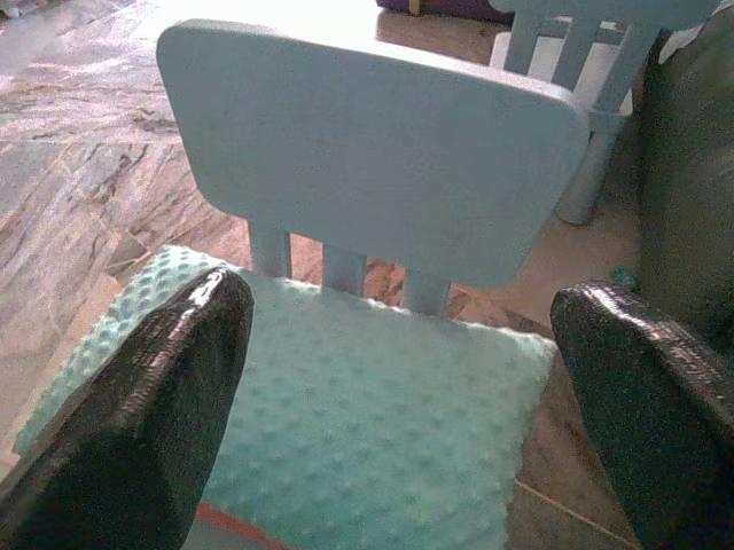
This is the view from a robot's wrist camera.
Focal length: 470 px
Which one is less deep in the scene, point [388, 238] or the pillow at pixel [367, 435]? pillow at pixel [367, 435]
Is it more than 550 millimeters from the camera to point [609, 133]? yes
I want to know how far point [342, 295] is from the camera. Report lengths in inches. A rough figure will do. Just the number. 19
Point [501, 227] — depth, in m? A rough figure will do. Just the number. 0.40
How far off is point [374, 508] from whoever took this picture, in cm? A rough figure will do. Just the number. 33
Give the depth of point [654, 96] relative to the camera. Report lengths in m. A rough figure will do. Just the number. 0.98
